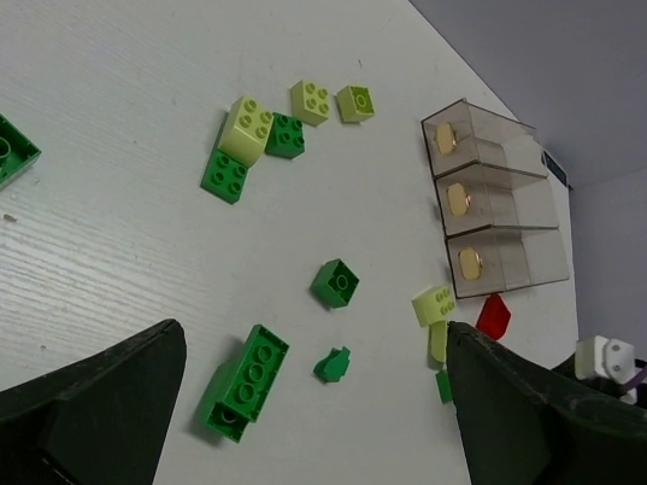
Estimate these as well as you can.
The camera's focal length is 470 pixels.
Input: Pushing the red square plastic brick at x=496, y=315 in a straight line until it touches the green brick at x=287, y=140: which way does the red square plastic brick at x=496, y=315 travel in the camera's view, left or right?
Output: Left.
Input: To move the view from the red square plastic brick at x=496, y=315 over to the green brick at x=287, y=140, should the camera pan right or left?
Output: Left.
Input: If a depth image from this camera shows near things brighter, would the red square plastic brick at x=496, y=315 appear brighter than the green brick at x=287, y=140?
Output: No.
